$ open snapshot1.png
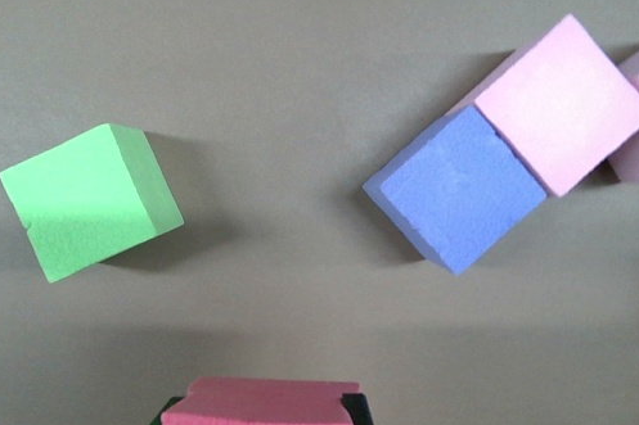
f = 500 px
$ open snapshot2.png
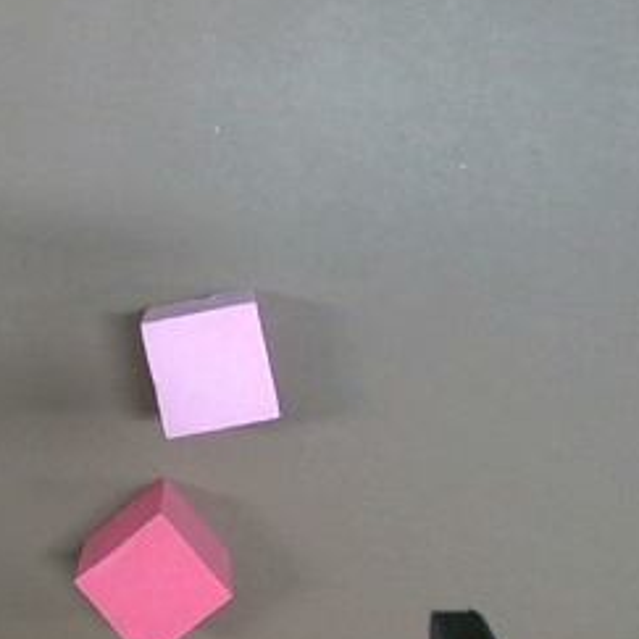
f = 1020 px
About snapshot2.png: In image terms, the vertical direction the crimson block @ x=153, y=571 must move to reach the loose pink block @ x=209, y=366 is up.
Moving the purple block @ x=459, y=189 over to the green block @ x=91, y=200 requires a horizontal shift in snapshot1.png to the left.
